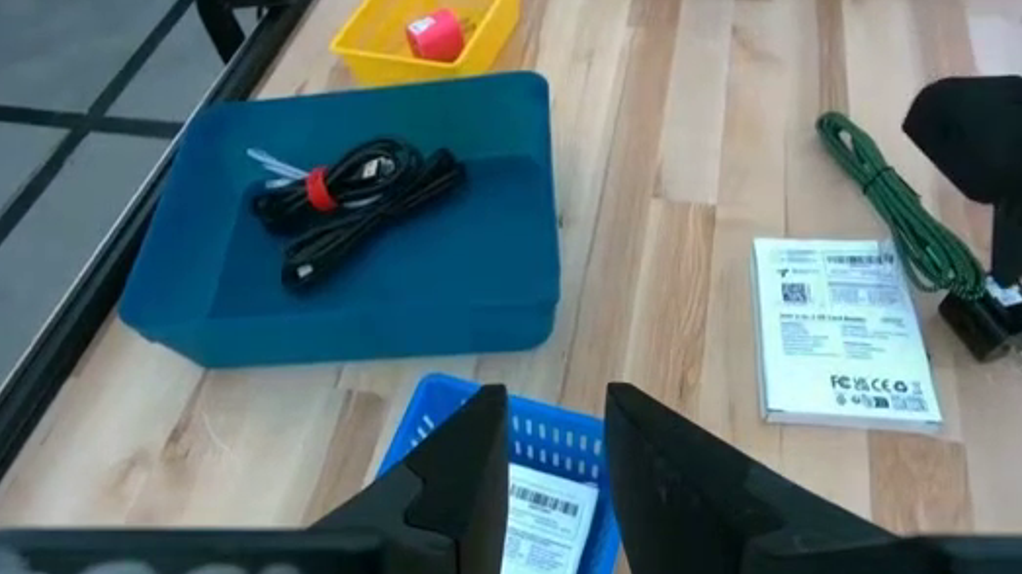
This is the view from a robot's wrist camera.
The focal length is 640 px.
The blue tray at (x=432, y=313) measures 0.264 meters across.
From the look of it, the blue tray at (x=432, y=313) is 0.349 meters from the camera.
Along the camera's viewing axis, the blue basket at (x=553, y=434) is 0.311 meters out.
The estimated distance from the blue basket at (x=553, y=434) to the blue tray at (x=432, y=313) is 0.094 meters.
